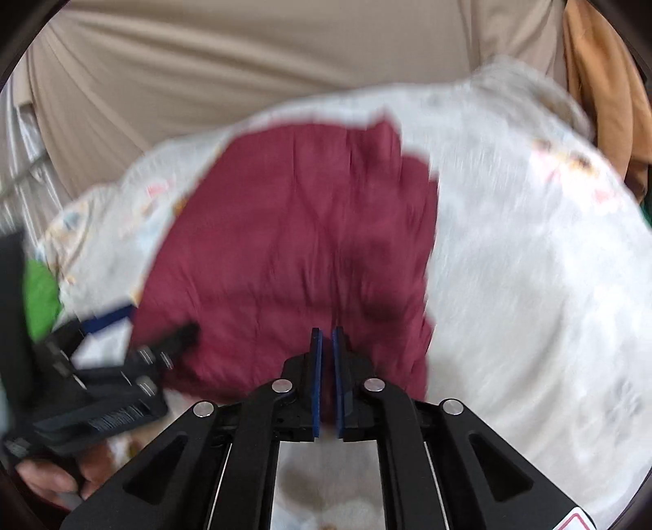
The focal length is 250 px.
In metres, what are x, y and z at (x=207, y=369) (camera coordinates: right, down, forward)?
(-0.074, 0.059, 0.134)

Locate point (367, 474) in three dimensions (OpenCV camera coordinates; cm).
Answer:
(2.5, 12.7, 12.1)

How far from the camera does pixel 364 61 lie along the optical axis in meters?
0.428

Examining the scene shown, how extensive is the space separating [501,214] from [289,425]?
0.288 m

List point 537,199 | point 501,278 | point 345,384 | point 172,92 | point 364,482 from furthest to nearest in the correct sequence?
point 172,92
point 537,199
point 501,278
point 364,482
point 345,384

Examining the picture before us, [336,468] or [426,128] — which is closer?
[336,468]

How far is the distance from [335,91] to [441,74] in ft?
0.906

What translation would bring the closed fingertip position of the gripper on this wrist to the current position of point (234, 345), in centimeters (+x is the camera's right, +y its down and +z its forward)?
(-5.8, 0.7, 1.2)

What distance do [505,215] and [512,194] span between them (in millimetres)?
51

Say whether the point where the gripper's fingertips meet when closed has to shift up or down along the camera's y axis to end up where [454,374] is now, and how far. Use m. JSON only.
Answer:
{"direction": "down", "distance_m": 0.035}

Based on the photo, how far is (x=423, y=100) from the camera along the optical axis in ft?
1.365

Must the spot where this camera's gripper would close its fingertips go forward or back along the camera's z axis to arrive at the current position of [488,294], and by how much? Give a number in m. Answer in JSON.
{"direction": "forward", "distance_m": 0.053}

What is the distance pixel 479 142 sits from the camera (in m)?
0.317

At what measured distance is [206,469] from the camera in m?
0.046

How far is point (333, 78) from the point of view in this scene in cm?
47.0

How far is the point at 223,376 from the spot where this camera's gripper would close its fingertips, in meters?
0.068

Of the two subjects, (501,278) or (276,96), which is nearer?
(501,278)

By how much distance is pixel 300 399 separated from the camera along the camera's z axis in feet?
0.244

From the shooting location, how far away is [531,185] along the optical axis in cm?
24.7

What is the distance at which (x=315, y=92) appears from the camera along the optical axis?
19.94 inches

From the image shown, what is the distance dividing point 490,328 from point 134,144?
958mm

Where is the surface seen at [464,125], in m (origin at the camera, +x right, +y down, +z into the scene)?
(0.243, -0.266, 0.346)

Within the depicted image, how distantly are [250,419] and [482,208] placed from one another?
11.48 inches

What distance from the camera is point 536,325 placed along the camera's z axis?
0.151m

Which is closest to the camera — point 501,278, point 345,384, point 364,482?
point 345,384

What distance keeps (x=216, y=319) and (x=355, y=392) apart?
11.0cm

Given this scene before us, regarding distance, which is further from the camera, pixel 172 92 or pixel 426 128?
pixel 172 92
